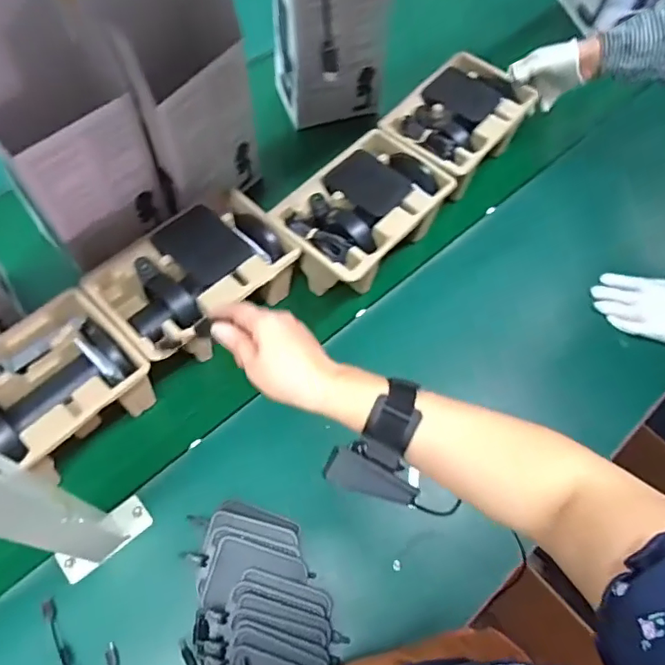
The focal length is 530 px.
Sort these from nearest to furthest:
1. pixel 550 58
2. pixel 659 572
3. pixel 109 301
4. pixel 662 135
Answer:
1. pixel 659 572
2. pixel 109 301
3. pixel 550 58
4. pixel 662 135

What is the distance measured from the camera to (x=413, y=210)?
2.272 feet

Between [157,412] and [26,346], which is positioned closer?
[26,346]

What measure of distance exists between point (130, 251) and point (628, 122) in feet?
3.35

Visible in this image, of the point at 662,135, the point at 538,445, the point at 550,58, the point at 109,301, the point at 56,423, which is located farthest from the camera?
the point at 662,135

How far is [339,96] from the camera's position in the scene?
87.5cm

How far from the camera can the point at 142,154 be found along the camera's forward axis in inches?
26.02

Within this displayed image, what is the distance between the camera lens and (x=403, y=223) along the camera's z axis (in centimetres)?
68.4

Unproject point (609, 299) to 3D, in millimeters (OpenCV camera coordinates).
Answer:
(386, -45, 751)

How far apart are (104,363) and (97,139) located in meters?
0.25

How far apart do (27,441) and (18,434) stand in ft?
0.04

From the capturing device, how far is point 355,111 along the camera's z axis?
0.93m

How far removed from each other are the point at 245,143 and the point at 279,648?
0.64m

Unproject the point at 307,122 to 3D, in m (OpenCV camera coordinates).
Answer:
(-0.042, -0.349, 0.894)

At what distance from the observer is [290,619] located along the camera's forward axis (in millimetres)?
530

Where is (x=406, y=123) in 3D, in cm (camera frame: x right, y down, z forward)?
(10.5, -29.8, 76.9)

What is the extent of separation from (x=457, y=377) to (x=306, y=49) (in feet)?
2.12

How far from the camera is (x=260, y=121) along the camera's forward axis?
0.99 metres

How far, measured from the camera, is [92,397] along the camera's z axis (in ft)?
1.82

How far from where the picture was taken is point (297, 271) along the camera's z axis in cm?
72.3

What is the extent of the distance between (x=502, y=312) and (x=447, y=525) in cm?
48.8

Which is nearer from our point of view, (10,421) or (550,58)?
(10,421)

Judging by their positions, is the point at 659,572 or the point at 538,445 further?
the point at 538,445
